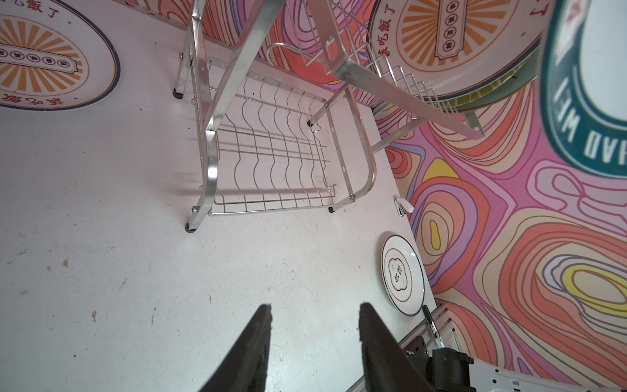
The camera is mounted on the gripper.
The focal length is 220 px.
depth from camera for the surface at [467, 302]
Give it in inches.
27.2 inches
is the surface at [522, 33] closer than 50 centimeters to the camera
yes
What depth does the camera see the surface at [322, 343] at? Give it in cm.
41.1 centimeters
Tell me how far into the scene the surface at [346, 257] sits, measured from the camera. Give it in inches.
20.5 inches
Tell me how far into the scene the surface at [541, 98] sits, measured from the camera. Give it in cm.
9.1 centimeters
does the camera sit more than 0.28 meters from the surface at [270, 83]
yes
